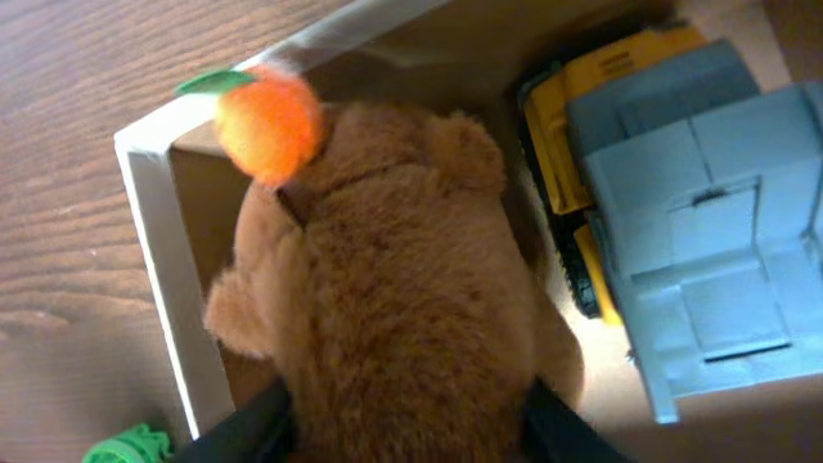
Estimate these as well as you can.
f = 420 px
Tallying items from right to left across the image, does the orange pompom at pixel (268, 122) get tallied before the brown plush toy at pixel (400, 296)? no
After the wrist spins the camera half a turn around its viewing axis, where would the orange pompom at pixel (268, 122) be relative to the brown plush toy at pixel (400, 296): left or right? right
